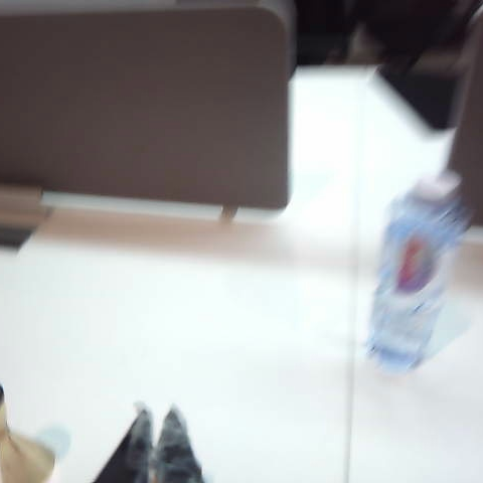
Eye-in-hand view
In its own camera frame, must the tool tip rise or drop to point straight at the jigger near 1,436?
down
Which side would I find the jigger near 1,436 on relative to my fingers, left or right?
left
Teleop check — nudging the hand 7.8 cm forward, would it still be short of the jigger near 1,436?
Yes
